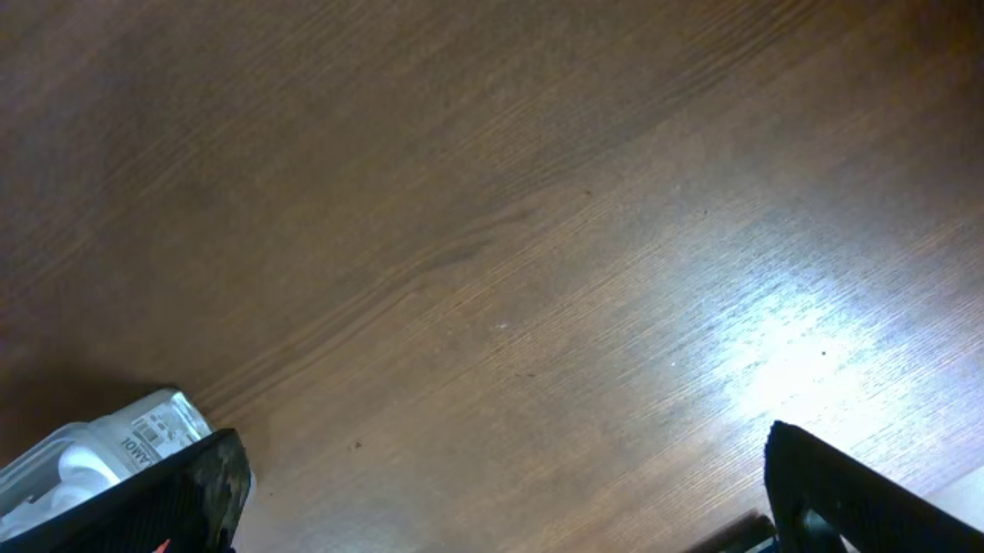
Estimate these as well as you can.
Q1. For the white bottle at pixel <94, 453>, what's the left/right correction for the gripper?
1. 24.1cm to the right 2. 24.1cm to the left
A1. 2

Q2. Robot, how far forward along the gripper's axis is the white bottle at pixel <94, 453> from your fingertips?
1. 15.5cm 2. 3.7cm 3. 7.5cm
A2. 1

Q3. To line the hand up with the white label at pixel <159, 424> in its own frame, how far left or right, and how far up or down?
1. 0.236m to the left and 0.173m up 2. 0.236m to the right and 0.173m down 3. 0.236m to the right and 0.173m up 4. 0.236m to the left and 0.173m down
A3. 4

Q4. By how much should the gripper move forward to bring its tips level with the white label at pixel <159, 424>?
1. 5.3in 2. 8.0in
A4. 2

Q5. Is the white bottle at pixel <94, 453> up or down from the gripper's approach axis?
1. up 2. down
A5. 2

